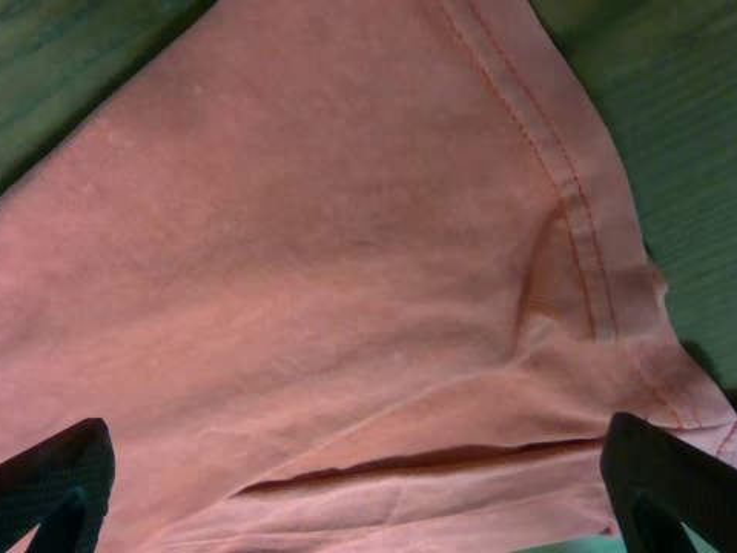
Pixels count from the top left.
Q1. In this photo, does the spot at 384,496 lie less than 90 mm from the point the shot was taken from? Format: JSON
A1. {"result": false}

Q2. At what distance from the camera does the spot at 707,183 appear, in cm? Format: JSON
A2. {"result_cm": 15.6}

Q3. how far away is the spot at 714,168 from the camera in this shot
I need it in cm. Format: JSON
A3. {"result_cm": 15.4}

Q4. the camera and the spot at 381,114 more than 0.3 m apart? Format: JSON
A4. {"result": false}

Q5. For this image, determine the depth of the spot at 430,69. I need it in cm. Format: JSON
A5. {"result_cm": 13.4}

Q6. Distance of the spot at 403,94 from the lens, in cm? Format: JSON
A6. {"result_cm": 13.6}

